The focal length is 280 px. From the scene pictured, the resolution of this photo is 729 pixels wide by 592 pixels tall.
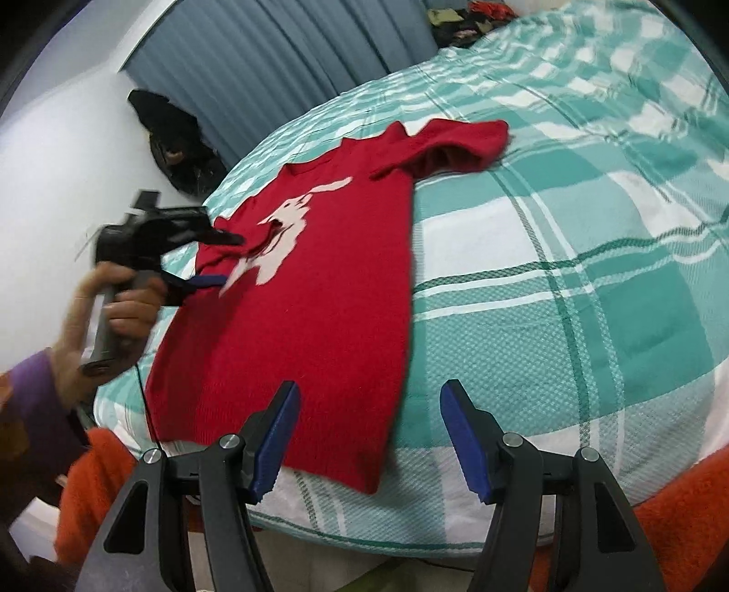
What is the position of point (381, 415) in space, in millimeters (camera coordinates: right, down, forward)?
(7, 53, 139)

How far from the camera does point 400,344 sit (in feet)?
0.503

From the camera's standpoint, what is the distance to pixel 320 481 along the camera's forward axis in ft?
0.503

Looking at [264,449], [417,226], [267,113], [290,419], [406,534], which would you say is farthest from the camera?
[267,113]

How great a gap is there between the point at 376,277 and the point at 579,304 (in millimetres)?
132

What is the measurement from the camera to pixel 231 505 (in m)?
0.051

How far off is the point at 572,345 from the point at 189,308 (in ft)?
1.314

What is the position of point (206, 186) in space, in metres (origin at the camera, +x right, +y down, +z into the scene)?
(-1.501, -1.182, 2.107)

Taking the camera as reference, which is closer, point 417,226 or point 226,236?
point 417,226

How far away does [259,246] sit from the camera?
32.1 cm

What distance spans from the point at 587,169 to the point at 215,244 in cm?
38.1

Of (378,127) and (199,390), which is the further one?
(378,127)

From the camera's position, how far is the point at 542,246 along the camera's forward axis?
0.500 feet

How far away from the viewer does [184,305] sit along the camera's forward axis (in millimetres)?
336

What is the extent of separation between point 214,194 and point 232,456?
1.164 m

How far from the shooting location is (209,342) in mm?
251

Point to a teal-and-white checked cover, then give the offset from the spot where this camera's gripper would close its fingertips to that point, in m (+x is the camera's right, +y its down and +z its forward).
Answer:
(569, 283), offset (0.115, -0.054, 0.002)

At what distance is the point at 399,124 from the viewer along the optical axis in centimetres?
36.6
